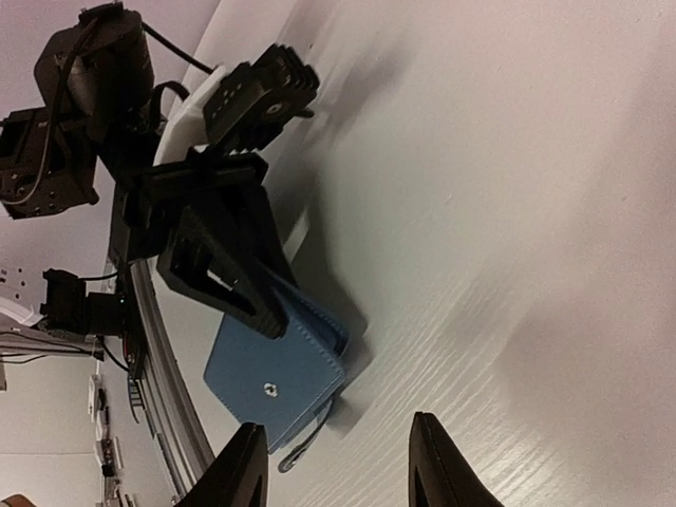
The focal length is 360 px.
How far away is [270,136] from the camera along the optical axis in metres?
0.178

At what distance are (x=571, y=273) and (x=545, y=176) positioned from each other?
0.123ft

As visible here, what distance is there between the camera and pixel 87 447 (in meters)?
1.295

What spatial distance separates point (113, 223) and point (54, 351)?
681mm

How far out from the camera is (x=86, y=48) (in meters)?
0.141

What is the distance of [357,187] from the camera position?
0.192 metres

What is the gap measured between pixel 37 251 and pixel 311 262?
1.992 ft

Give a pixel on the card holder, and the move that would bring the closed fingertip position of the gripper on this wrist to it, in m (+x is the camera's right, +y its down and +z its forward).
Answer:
(277, 372), offset (-0.028, 0.011, 0.094)

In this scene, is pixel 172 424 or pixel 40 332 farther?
pixel 40 332

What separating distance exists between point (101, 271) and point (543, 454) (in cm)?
74.5

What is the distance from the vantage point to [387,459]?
0.155m

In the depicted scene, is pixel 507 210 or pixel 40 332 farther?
pixel 40 332

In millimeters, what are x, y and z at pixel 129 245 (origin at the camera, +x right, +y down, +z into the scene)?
(-107, -5, 174)

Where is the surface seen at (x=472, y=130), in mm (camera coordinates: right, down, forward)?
(62, -54, 144)

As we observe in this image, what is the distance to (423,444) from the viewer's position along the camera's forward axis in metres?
0.079

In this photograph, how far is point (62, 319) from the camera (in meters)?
0.374

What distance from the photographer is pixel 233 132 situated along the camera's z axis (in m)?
0.155
